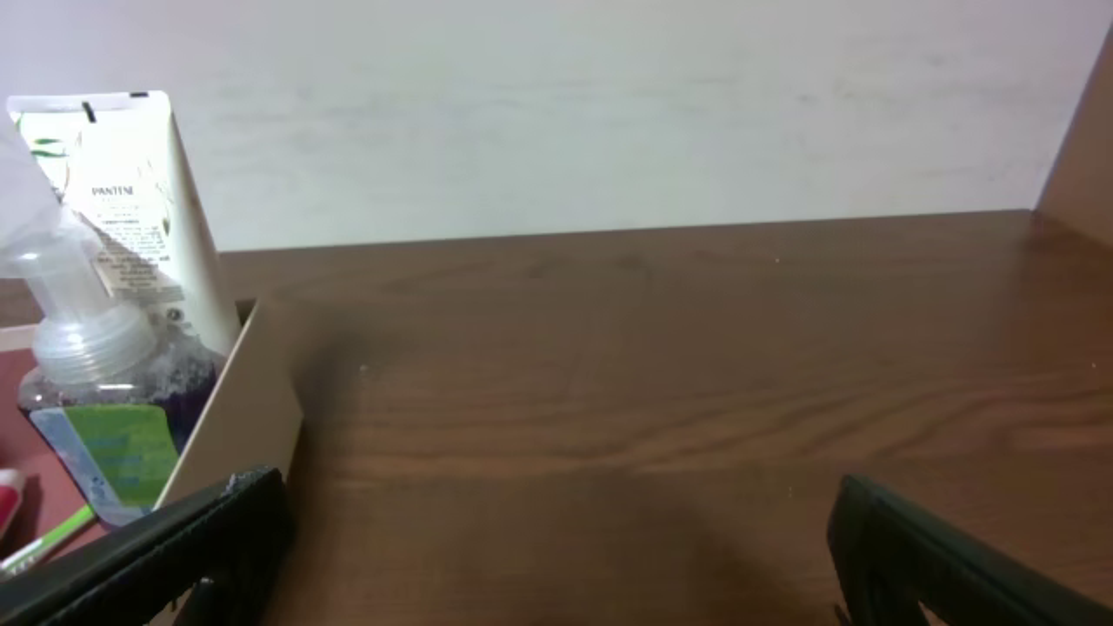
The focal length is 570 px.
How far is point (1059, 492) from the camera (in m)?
0.29
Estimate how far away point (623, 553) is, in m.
0.28
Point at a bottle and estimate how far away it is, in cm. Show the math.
Pixel: (117, 388)
Opposite edges: (37, 427), (141, 310)
Span in the image = √((141 − 37)² + (427 − 310)²) = 157 px
Real span ≈ 6.6 cm
Depth = focal length × real span / span in the image = 570 × 6.6 / 157 = 24.0 cm
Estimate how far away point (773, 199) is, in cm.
61.1
